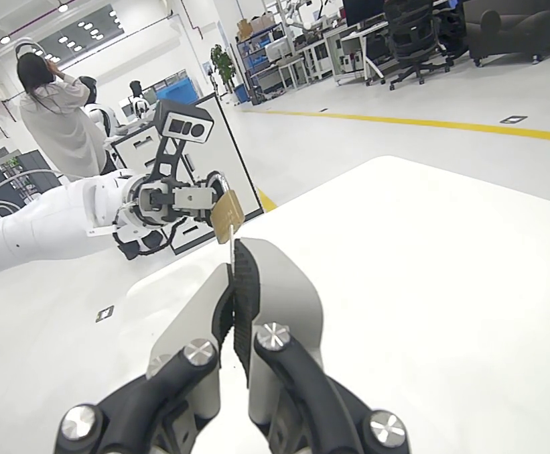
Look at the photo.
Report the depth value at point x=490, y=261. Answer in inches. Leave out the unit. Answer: 14.3
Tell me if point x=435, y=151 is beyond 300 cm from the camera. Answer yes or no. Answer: No
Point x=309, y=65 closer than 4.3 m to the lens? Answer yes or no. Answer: No
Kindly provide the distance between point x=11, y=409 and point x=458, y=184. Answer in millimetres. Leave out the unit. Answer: 2329
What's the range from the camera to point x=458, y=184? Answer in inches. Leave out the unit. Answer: 20.3
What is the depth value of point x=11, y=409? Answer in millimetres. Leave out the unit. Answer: 1502
